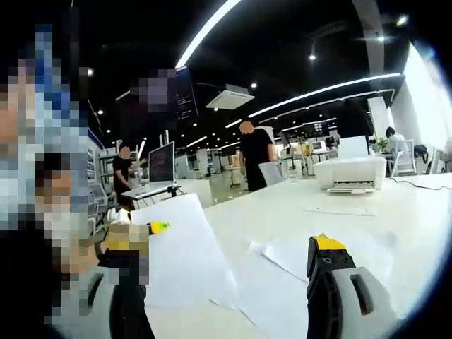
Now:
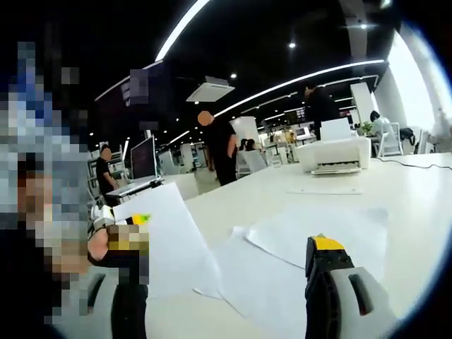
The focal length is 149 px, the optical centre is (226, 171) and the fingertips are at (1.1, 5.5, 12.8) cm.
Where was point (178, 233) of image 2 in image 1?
[197, 243]
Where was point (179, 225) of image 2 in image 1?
[198, 236]
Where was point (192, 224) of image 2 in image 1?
[210, 235]
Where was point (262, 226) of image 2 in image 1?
[279, 243]
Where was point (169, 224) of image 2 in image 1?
[188, 234]
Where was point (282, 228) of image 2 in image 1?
[298, 246]
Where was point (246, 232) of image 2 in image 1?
[263, 247]
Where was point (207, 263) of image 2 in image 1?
[224, 275]
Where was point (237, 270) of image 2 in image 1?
[254, 284]
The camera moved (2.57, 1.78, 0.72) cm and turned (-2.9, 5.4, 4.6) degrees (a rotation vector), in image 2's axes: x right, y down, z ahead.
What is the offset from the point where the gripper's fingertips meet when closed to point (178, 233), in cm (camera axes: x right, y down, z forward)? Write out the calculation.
Match in image 1: (197, 243)
Lens distortion: too large to triangulate
Depth by eye ≈ 31.0 cm
Right of the camera ≈ -11.1 cm
Down from the camera ≈ 14.3 cm
From the fingertips = (right, down, depth) - fingertips = (-11.1, 14.3, 31.0) - (1.1, 5.5, 12.8) = (-12.2, 8.8, 18.2) cm
Between the fingers? no
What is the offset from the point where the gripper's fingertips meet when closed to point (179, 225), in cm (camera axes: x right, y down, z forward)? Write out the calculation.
Match in image 1: (198, 236)
Lens distortion: too large to triangulate
Depth by eye ≈ 32.3 cm
Right of the camera ≈ -11.2 cm
Down from the camera ≈ 12.8 cm
From the fingertips = (right, down, depth) - fingertips = (-11.2, 12.8, 32.3) - (1.1, 5.5, 12.8) = (-12.3, 7.3, 19.5) cm
Between the fingers? no
